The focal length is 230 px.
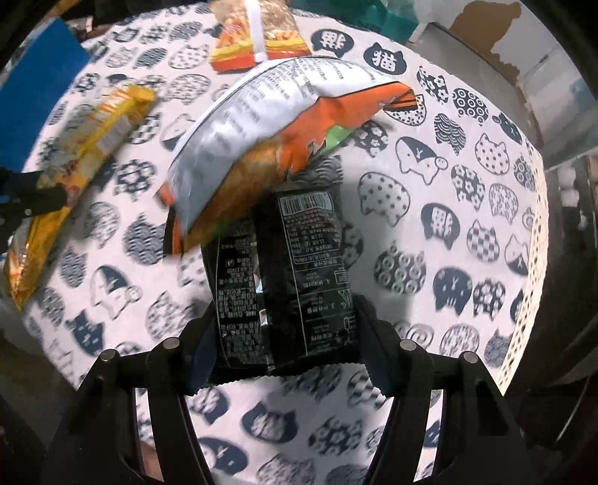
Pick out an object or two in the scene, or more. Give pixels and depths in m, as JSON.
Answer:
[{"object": "black snack packet", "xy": [284, 276], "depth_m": 0.099}]

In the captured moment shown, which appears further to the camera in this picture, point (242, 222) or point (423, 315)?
point (423, 315)

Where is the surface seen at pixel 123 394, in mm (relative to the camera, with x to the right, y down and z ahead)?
(-58, 53, 51)

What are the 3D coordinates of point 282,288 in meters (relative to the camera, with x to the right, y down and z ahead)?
(-0.003, 0.020, 0.097)

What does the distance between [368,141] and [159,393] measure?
186 millimetres

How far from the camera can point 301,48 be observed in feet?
0.449

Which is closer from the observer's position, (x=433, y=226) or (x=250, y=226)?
(x=250, y=226)

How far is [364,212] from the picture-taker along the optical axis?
0.488 ft

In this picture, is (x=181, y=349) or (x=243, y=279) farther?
(x=243, y=279)

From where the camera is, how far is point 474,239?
0.143 metres

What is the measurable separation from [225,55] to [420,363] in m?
0.223

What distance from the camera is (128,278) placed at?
0.134 metres

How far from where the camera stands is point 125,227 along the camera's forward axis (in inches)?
5.54

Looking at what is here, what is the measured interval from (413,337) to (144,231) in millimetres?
207

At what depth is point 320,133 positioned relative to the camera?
0.079 metres

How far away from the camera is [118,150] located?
0.478ft

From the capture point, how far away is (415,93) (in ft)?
0.476

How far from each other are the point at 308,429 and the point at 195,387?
0.358ft
